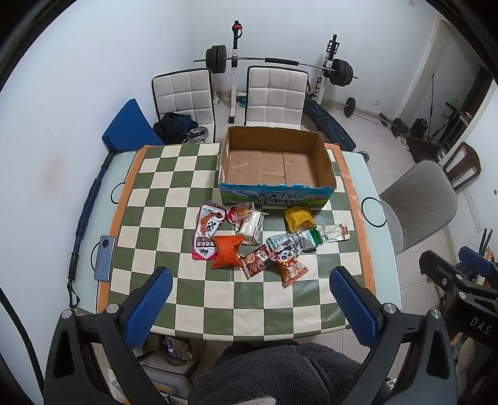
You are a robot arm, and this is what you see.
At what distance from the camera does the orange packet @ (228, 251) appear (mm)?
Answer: approximately 487 mm
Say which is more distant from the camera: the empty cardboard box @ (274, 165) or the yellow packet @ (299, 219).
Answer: the empty cardboard box
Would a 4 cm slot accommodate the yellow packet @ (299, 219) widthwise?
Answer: no
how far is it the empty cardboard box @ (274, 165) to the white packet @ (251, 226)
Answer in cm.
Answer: approximately 26 cm
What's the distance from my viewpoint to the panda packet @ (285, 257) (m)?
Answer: approximately 0.49 m
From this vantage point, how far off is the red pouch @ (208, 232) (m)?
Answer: approximately 0.54 m
